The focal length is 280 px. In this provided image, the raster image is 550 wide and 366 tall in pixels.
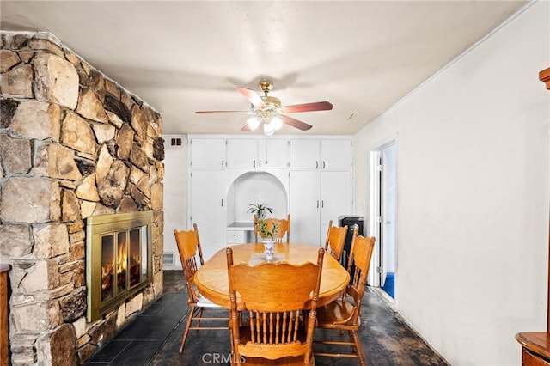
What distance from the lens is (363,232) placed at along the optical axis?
4355 millimetres

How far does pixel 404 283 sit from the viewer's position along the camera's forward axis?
3016 millimetres

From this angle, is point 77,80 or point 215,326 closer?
point 77,80

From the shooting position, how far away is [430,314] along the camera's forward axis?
2.48 m

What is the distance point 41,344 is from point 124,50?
2.09m

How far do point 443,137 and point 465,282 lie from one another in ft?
3.69

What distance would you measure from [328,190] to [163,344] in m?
3.44

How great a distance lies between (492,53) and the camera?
1.81 m

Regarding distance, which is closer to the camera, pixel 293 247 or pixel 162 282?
pixel 293 247

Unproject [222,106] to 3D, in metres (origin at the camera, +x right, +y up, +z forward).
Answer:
(-0.63, 0.92, 3.37)

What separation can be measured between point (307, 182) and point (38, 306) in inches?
155

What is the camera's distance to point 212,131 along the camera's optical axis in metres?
4.77

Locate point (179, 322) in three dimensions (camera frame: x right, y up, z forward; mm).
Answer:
(-1014, -1477, 2980)

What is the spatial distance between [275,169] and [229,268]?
3640mm

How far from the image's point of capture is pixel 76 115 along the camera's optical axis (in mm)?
2145

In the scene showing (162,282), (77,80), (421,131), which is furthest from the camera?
(162,282)

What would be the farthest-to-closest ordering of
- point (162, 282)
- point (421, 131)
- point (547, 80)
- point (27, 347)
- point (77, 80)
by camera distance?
point (162, 282) > point (421, 131) > point (77, 80) > point (27, 347) > point (547, 80)

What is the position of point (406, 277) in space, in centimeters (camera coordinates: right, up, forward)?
(138, -99, 295)

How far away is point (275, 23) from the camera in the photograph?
1726mm

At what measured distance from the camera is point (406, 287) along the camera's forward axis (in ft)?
9.69

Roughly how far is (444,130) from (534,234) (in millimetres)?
1058

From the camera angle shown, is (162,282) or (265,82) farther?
(162,282)

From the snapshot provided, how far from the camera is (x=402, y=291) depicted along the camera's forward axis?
3.06m
